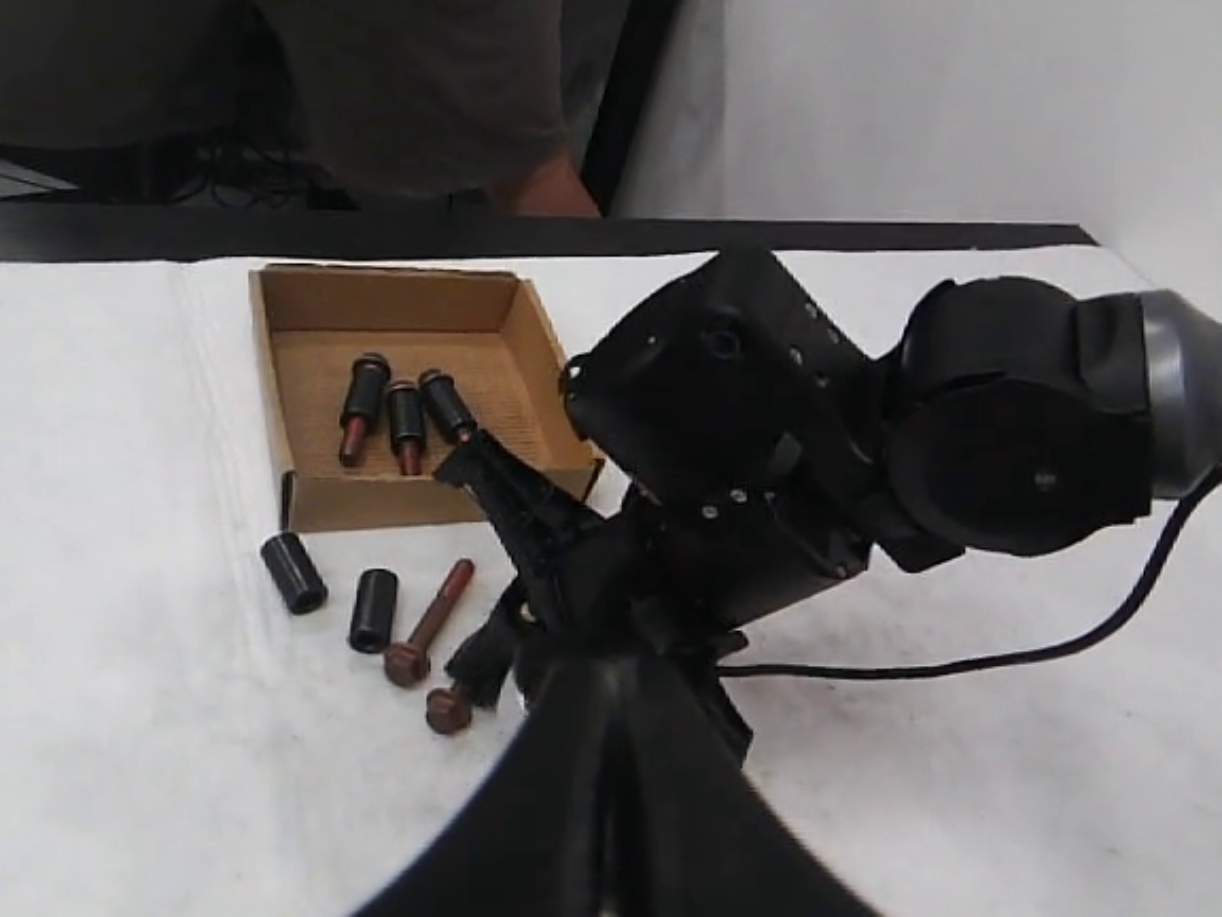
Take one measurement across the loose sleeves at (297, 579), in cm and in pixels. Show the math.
True span ~ 3.7 cm
Edges: (275, 535), (312, 609)
Apparent span = sqrt((312 - 275)**2 + (609 - 535)**2) = 83 px
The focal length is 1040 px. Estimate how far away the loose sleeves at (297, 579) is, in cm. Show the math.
Distance = focal length * true span / apparent span = 1040 * 3.7 / 83 = 46.4 cm
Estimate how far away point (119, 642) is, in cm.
41.9
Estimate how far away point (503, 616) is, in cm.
38.8
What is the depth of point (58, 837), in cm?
36.0
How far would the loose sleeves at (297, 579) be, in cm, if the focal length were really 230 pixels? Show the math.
Distance = focal length * true span / apparent span = 230 * 3.7 / 83 = 10.3 cm
